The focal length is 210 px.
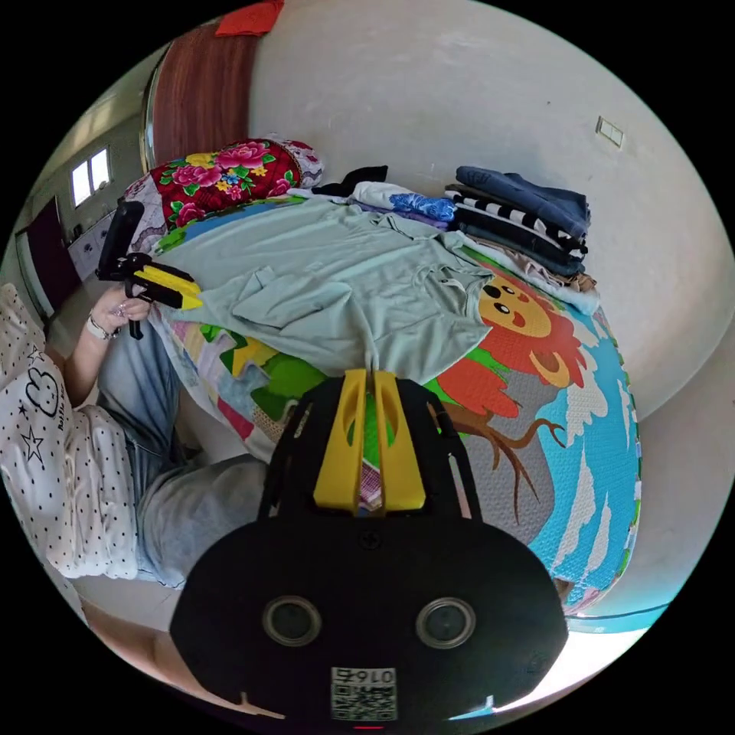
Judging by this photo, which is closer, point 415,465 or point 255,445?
point 415,465

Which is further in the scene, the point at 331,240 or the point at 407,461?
the point at 331,240

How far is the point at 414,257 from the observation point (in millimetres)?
411

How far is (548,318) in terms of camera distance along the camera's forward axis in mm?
353

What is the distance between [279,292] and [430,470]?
1.020ft

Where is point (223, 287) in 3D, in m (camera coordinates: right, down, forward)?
(-0.245, -0.143, 0.293)

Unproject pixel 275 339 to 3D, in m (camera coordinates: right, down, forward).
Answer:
(-0.110, -0.039, 0.231)

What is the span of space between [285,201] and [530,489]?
113.6 cm

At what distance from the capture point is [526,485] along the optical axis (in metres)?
0.160

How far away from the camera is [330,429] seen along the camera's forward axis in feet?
0.263

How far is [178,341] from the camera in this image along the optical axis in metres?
0.314

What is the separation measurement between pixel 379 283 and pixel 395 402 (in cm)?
28.5

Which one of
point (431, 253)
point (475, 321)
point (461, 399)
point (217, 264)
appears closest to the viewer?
point (461, 399)

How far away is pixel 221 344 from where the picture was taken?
24.9cm

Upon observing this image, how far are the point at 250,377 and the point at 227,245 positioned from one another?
1.431 feet

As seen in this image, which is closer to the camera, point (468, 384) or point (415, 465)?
point (415, 465)

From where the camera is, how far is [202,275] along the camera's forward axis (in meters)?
0.328

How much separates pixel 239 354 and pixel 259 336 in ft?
0.117

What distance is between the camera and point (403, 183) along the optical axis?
0.788m

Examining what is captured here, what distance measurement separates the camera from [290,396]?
199 mm

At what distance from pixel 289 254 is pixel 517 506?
522 mm

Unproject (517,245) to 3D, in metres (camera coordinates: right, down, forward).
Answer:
(0.401, -0.349, 0.444)

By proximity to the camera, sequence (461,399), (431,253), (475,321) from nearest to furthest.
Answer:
(461,399)
(475,321)
(431,253)
